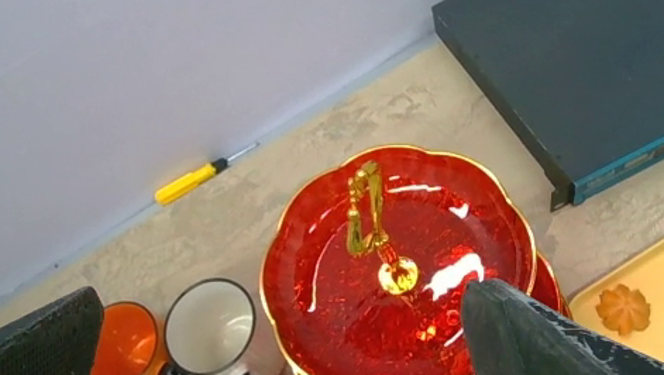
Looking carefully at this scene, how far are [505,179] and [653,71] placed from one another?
176 mm

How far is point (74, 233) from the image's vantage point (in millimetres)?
743

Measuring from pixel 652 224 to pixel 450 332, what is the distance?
1.091ft

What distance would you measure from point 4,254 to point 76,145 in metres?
0.179

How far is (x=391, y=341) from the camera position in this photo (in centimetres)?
33.8

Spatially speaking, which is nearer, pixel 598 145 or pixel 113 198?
pixel 598 145

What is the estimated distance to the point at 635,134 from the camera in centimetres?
56.9

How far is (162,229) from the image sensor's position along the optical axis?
2.362ft

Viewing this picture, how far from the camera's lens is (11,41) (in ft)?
1.812

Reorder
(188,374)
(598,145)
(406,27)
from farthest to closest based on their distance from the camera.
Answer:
(406,27)
(598,145)
(188,374)

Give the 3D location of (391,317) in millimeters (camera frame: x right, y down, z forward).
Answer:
(34, 75, 347)

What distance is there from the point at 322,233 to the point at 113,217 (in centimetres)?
45.4

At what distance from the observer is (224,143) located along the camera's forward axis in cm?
75.4

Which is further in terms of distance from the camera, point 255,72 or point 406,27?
point 406,27

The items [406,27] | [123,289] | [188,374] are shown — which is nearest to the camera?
[188,374]

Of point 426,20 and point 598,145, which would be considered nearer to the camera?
point 598,145

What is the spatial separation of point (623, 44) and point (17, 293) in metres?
0.751

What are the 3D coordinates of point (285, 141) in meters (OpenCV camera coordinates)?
(-0.057, -0.055, 0.736)

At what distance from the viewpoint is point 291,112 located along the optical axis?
756 mm

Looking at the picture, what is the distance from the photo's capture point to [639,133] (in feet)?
1.867

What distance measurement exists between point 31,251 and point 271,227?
12.10 inches

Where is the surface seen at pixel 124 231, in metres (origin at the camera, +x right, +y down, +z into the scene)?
(-0.253, 0.054, 0.734)

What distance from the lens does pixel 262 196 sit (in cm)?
70.4
